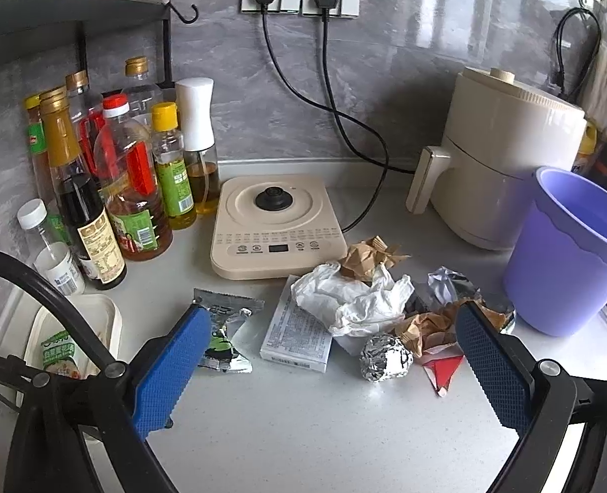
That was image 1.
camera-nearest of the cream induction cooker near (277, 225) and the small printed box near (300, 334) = the small printed box
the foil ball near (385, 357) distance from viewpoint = 254 millimetres
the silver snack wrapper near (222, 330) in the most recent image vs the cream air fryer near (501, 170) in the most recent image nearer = the silver snack wrapper
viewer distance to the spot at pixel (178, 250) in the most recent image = 410 millimetres
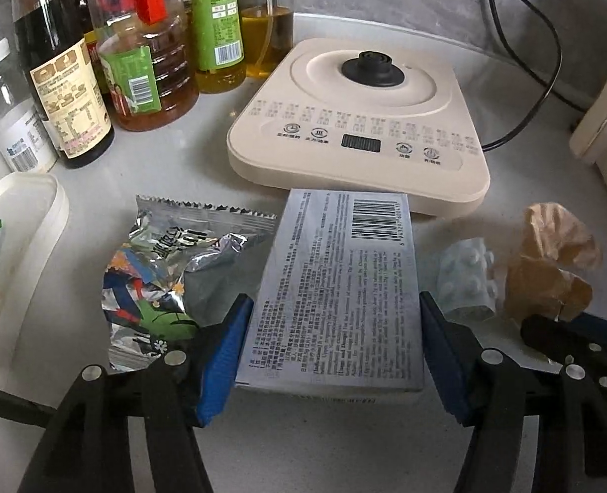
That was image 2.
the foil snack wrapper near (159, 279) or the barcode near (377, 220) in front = the foil snack wrapper
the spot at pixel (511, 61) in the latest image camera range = 245 millimetres
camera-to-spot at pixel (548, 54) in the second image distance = 218 millimetres
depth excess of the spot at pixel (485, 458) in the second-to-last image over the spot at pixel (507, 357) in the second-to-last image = 127 millimetres
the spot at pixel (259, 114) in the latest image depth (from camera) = 193 millimetres
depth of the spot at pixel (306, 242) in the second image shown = 135 millimetres
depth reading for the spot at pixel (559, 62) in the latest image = 170 millimetres
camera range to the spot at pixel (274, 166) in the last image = 166 millimetres
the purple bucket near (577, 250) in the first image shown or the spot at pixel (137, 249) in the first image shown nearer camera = the purple bucket near (577, 250) in the first image shown
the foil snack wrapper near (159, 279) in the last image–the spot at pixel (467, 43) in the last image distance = 370 millimetres
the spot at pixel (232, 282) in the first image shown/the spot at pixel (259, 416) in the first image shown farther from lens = the spot at pixel (232, 282) in the first image shown
